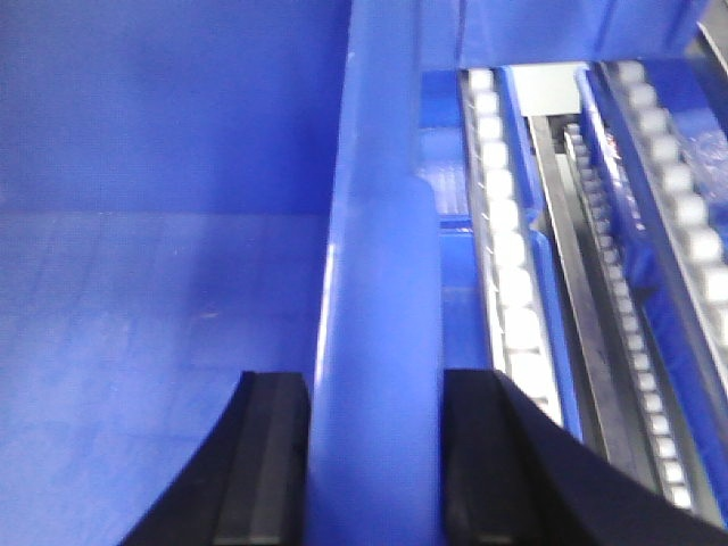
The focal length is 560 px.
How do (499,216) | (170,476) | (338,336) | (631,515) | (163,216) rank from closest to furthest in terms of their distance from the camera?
1. (631,515)
2. (338,336)
3. (170,476)
4. (163,216)
5. (499,216)

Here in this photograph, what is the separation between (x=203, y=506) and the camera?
0.075m

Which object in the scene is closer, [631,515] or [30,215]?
[631,515]

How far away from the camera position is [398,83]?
135mm

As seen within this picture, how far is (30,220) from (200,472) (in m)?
0.302

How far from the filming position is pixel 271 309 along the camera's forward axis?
294 mm

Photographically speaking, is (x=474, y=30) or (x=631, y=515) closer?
(x=631, y=515)

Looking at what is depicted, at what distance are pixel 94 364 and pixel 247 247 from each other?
0.316ft

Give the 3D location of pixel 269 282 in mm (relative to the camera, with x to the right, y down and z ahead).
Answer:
(-49, 16, 301)

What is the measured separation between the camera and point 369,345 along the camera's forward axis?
0.100 metres

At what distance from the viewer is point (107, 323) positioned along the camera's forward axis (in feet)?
0.972

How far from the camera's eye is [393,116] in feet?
0.420

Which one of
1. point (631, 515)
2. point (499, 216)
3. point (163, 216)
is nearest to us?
point (631, 515)

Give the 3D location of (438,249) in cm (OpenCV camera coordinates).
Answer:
(1.5, -0.1, 11.1)

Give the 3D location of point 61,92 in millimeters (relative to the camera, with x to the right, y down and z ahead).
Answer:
(-127, -68, 241)

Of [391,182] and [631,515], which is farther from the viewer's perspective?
[391,182]

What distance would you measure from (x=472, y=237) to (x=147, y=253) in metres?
0.270

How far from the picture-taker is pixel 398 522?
86mm

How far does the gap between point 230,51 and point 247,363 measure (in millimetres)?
146

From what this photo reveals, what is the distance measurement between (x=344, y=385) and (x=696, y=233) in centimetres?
43.6

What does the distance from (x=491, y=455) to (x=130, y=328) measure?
25.1 cm

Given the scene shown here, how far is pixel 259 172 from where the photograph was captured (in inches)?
11.23

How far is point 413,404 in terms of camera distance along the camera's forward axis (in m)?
0.095
